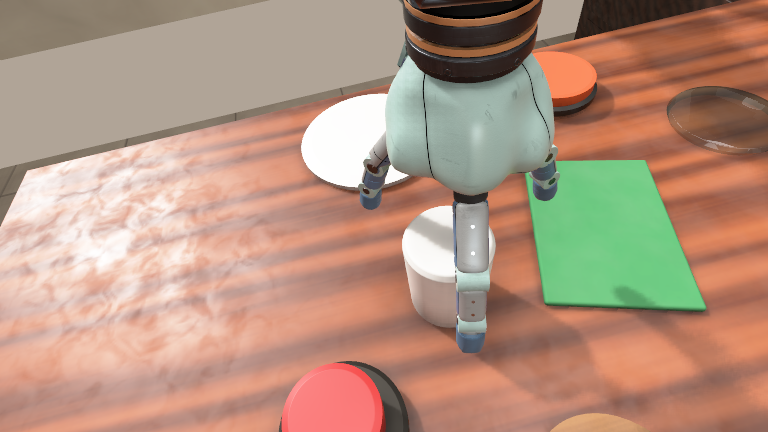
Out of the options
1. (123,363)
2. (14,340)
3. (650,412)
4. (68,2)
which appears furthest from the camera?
(68,2)

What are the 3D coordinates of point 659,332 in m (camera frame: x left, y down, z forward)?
(-0.229, 0.097, 0.340)

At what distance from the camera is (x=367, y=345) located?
1.189 ft

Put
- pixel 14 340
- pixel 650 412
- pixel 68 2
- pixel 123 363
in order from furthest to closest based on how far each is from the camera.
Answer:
pixel 68 2, pixel 14 340, pixel 123 363, pixel 650 412

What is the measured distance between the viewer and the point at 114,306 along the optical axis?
1.375 ft

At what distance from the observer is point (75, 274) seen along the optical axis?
17.77 inches

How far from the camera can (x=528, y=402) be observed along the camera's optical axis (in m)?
0.319

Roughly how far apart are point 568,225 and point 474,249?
0.232 m

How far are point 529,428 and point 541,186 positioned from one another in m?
0.183

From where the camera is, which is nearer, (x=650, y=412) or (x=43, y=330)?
(x=650, y=412)

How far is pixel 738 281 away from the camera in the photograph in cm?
35.9

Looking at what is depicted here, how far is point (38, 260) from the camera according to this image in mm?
471

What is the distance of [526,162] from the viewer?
0.208 metres

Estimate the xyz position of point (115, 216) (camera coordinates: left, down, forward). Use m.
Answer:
(0.329, 0.001, 0.501)

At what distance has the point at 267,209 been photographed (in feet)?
1.570

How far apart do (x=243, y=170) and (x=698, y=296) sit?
0.499 metres

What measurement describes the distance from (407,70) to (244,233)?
321mm

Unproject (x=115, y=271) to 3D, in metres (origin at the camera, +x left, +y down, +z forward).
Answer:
(0.294, 0.061, 0.447)

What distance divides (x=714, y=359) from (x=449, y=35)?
33.8 cm

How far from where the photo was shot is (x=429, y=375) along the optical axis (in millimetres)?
340

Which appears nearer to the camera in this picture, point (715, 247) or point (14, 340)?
point (715, 247)

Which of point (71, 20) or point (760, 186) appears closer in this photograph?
point (760, 186)

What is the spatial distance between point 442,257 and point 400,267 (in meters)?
0.109
